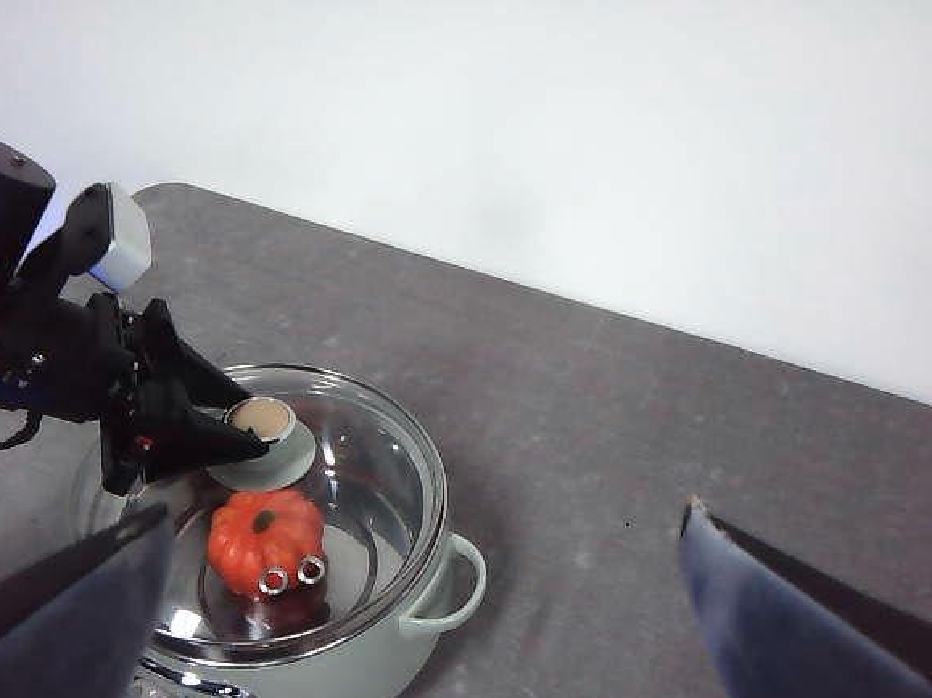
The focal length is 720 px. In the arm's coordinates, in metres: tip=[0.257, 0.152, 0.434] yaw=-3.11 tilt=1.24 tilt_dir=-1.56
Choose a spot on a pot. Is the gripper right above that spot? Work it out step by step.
Pot: at (338, 692)
Going straight down, the gripper lands: below the image
Error right in the image ≈ -0.037 m
Error up in the image ≈ 0.131 m
Image right, in the arm's axes = (cos(yaw), sin(yaw)) = (cos(-3.11), sin(-3.11)) = (-1.000, -0.032)
Image up, in the arm's axes = (-sin(yaw), cos(yaw)) = (0.032, -1.000)
Move = error right × image right + error up × image up = -0.037 × (-1.000, -0.032) + 0.131 × (0.032, -1.000) = (0.041, -0.130) m
Target = tip + move = (0.257, 0.152) + (0.041, -0.130) = (0.298, 0.022) m
Length of the move = √(0.041² + (-0.130)²) = 0.136 m
Lined up (within 0.02 m)? 0.136 ≥ 0.02, so no
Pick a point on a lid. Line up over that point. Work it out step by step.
Lid: at (377, 465)
Going straight down, the gripper lands: below the image
Error right in the image ≈ -0.023 m
Error up in the image ≈ 0.311 m
Image right, in the arm's axes = (cos(yaw), sin(yaw)) = (cos(-3.11), sin(-3.11)) = (-1.000, -0.032)
Image up, in the arm's axes = (-sin(yaw), cos(yaw)) = (0.032, -1.000)
Move = error right × image right + error up × image up = -0.023 × (-1.000, -0.032) + 0.311 × (0.032, -1.000) = (0.033, -0.310) m
Target = tip + move = (0.257, 0.152) + (0.033, -0.310) = (0.290, -0.158) m
Length of the move = √(0.033² + (-0.310)²) = 0.312 m
Already lined up (within 0.02 m)? 0.312 ≥ 0.02, so no
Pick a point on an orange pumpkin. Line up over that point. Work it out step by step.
Orange pumpkin: at (266, 537)
Going straight down, the gripper lands: below the image
Error right in the image ≈ -0.095 m
Error up in the image ≈ 0.226 m
Image right, in the arm's axes = (cos(yaw), sin(yaw)) = (cos(-3.11), sin(-3.11)) = (-1.000, -0.032)
Image up, in the arm's axes = (-sin(yaw), cos(yaw)) = (0.032, -1.000)
Move = error right × image right + error up × image up = -0.095 × (-1.000, -0.032) + 0.226 × (0.032, -1.000) = (0.102, -0.223) m
Target = tip + move = (0.257, 0.152) + (0.102, -0.223) = (0.359, -0.071) m
Length of the move = √(0.102² + (-0.223)²) = 0.245 m
Already lined up (within 0.02 m)? 0.245 ≥ 0.02, so no
